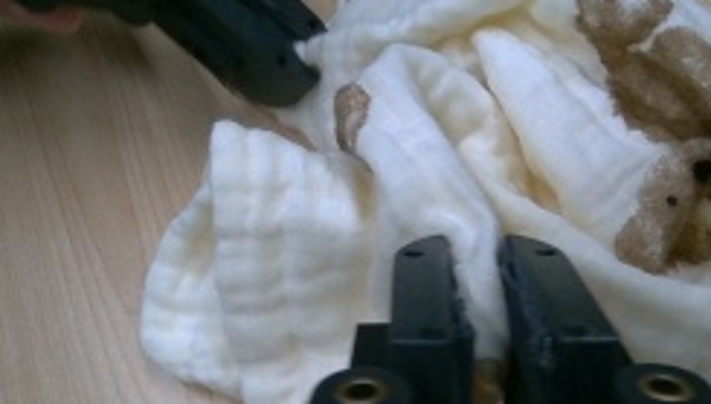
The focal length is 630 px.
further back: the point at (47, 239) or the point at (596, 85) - the point at (47, 239)
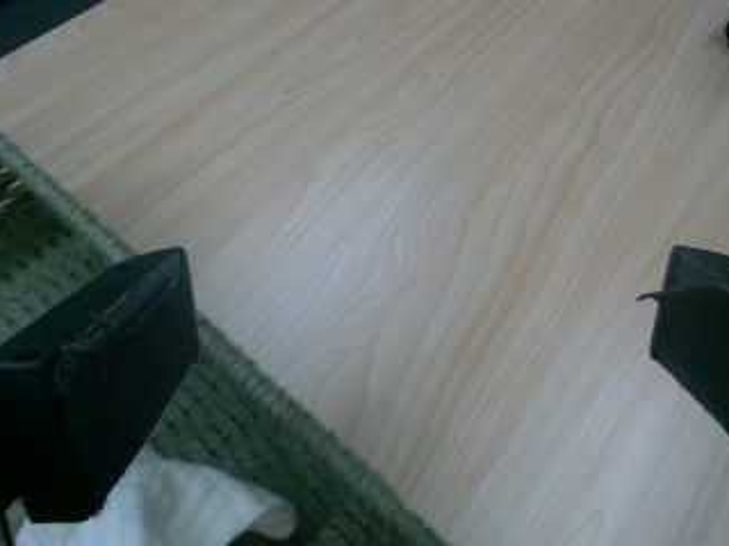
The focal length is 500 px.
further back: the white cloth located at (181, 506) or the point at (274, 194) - the point at (274, 194)
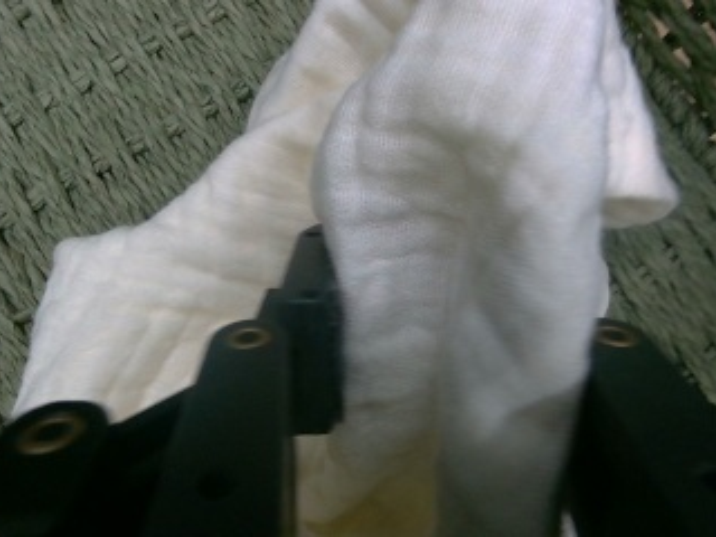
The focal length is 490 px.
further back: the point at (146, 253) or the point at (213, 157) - the point at (213, 157)
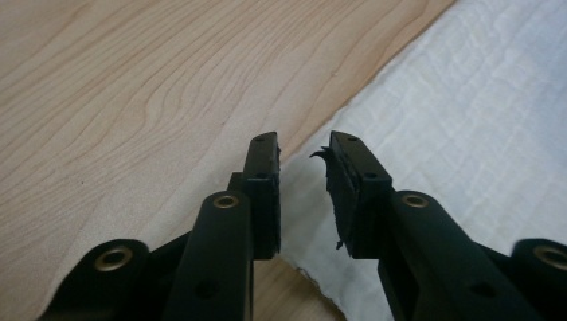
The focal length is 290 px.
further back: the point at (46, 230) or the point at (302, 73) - the point at (302, 73)
